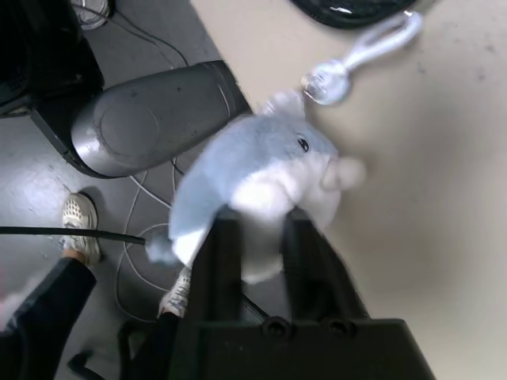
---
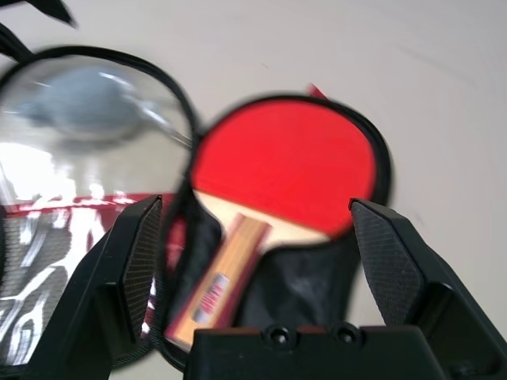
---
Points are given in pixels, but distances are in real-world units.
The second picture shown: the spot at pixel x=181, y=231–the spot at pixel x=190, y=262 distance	2.6 centimeters
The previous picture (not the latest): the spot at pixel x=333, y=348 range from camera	5.9 centimeters
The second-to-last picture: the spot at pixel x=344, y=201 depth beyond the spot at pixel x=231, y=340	15.9 centimeters
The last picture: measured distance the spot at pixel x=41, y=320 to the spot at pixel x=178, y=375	9.3 centimeters
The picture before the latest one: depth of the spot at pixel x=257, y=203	12.4 centimeters
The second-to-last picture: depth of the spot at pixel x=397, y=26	17.7 centimeters
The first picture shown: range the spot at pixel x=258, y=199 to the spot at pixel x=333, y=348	7.1 centimeters
